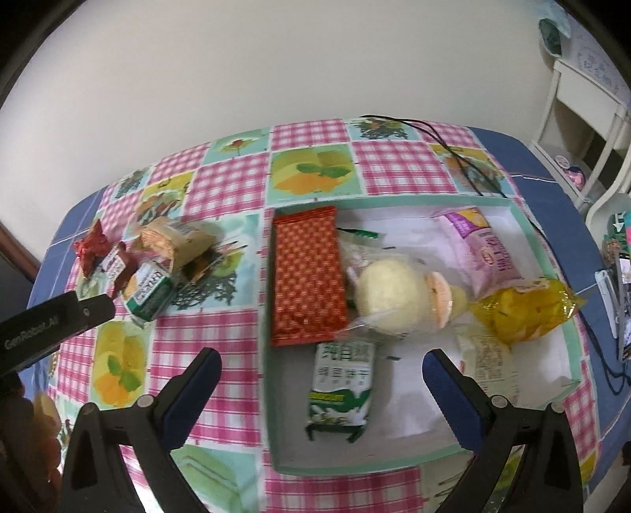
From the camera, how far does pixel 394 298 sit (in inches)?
6.38

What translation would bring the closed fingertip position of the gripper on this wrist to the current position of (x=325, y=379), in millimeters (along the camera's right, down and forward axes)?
(2, 31, 24)

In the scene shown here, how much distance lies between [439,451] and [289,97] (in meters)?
0.500

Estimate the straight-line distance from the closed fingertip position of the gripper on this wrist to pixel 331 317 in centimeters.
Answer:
4.5

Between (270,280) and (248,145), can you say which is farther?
(248,145)

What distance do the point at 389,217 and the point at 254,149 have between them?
0.241 metres

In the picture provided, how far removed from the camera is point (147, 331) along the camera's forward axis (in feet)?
0.687

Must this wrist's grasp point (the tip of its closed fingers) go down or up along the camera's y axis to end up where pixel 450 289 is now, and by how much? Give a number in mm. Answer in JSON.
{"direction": "up", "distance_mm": 28}

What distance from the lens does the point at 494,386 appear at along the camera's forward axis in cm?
13.7

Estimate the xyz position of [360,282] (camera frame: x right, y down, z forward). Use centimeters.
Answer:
(2.9, 0.3, 17.4)

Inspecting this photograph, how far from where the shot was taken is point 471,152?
1.005ft

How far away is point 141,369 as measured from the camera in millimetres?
188

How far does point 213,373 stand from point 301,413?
96 millimetres

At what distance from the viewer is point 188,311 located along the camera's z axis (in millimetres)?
218

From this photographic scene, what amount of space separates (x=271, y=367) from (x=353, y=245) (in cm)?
12.1

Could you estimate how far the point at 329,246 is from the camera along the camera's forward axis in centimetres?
19.5

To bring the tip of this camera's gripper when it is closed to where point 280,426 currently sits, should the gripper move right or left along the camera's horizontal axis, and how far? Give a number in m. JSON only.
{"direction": "left", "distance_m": 0.030}

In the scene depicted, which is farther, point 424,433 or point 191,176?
point 191,176

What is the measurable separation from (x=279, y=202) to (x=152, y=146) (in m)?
0.357

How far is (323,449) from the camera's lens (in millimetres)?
148

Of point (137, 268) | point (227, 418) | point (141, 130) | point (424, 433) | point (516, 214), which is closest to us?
point (424, 433)

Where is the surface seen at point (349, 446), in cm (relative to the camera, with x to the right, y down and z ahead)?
(2.2, 12.5, 14.8)

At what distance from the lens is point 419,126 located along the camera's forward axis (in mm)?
338

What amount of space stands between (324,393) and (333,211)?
152 mm

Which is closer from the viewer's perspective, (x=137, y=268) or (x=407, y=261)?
(x=407, y=261)

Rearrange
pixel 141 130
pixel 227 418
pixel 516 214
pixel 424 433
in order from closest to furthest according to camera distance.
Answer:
pixel 424 433
pixel 227 418
pixel 516 214
pixel 141 130

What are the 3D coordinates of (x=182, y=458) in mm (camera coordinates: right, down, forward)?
(-122, 160, 144)
